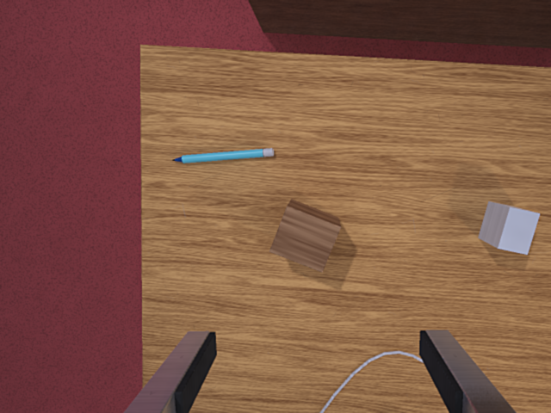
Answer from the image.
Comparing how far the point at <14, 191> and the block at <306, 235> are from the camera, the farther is the point at <14, 191>.
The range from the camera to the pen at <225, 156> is 17.4 inches.
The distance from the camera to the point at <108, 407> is 63.3 inches.
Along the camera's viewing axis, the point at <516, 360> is 17.5 inches out.
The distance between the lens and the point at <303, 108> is 17.0 inches.
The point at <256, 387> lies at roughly 19.4 inches from the camera.
